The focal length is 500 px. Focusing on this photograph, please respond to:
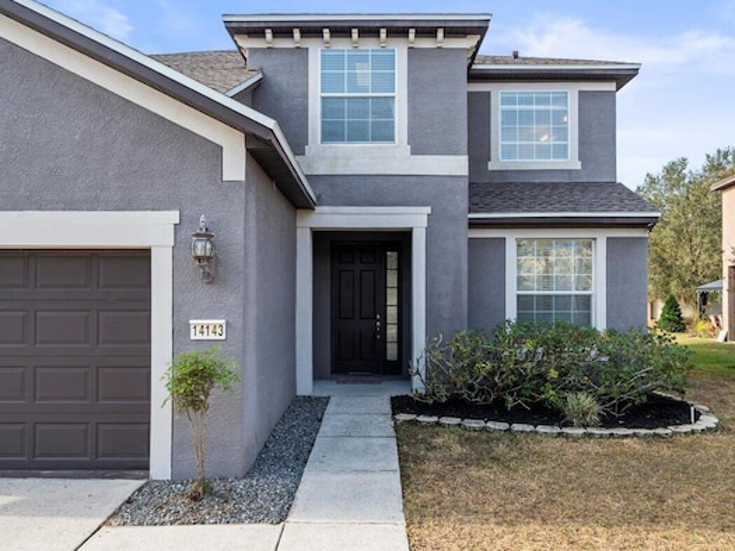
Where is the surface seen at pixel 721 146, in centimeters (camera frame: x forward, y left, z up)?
(3277, -2317, 847)

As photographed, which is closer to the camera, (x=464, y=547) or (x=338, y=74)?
(x=464, y=547)

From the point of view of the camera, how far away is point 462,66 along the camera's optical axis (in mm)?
8693

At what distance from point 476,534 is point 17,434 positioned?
4.84 meters

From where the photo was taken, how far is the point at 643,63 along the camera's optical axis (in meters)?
10.1

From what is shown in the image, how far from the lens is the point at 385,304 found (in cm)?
1044

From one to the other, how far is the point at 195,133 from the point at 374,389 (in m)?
5.74

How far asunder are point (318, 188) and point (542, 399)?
5084 millimetres

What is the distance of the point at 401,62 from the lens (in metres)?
8.70

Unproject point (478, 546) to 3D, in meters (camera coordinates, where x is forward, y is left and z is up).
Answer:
(3.89, -0.86, -2.12)

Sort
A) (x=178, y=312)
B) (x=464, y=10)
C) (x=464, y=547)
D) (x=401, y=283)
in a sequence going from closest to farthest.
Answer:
(x=464, y=547)
(x=178, y=312)
(x=464, y=10)
(x=401, y=283)

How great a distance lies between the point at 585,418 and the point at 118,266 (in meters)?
6.31

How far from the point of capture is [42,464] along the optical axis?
5.37 m

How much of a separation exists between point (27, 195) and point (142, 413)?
2576 millimetres

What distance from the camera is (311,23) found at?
8.52 metres

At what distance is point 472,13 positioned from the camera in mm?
8294

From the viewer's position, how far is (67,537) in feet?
13.4

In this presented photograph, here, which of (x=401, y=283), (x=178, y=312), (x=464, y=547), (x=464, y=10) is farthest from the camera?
(x=401, y=283)

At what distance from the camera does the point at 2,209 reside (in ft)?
17.2

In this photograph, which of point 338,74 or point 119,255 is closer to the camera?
point 119,255

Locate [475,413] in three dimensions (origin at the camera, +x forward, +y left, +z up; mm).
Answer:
(7551, -1629, -2086)

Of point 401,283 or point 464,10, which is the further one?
point 401,283

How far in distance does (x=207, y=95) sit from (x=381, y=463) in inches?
171
